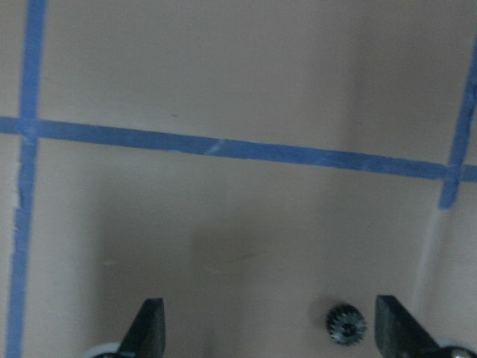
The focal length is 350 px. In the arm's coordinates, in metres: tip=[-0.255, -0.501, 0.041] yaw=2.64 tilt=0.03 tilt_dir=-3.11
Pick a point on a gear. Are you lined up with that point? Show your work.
Gear: pixel (345, 321)
Going straight down, the gripper lands at: (260, 270)
Offset right in the image ~ 0.048 m
Offset up in the image ~ -0.030 m
Image right, in the arm's axes = (cos(yaw), sin(yaw)) = (cos(2.64), sin(2.64)) = (-0.877, 0.481)
Image up, in the arm's axes = (-sin(yaw), cos(yaw)) = (-0.481, -0.877)
Move = offset right * image right + offset up * image up = 0.048 * (-0.877, 0.481) + (-0.030) * (-0.481, -0.877) = (-0.028, 0.049) m
New position = tip + move = (-0.255, -0.501) + (-0.028, 0.049) = (-0.283, -0.452) m
Length of the move = sqrt((-0.028)**2 + 0.049**2) = 0.056 m
Lined up (within 0.02 m)? 0.056 >= 0.02, so no
